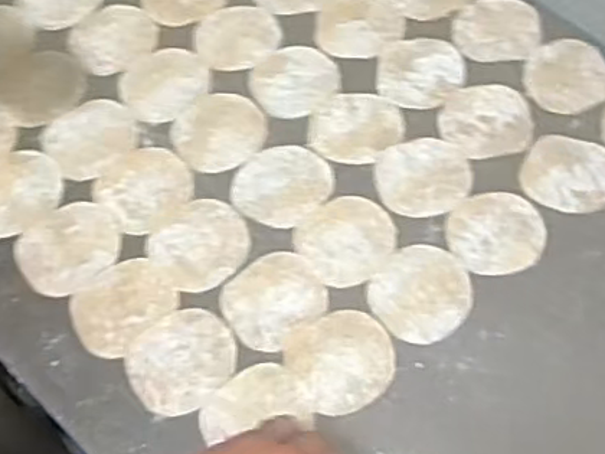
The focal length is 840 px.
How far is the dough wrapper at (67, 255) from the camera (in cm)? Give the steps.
Opposite edges: (24, 279), (116, 220)
Real size ≈ 9.1 cm
Size in the image = sqrt((116 - 24)^2 + (279 - 220)^2) = 109 px
Distance from the camera = focal length * real size / size in the image = 840 * 9.1 / 109 = 70.1 cm
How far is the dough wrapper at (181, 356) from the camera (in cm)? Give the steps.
Opposite edges: (141, 402), (223, 320)
Real size ≈ 9.1 cm
Size in the image = sqrt((223 - 141)^2 + (402 - 320)^2) = 116 px
Distance from the camera = focal length * real size / size in the image = 840 * 9.1 / 116 = 65.9 cm
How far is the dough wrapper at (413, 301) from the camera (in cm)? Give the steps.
Opposite edges: (365, 295), (473, 295)
Real size ≈ 8.7 cm
Size in the image = 473 - 365 = 108 px
Distance from the camera = focal length * real size / size in the image = 840 * 8.7 / 108 = 67.7 cm
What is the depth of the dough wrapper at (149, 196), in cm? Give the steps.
Opposite edges: (115, 217), (184, 162)
Real size ≈ 7.6 cm
Size in the image = sqrt((184 - 115)^2 + (217 - 162)^2) = 88 px
Distance from the camera = focal length * real size / size in the image = 840 * 7.6 / 88 = 72.5 cm
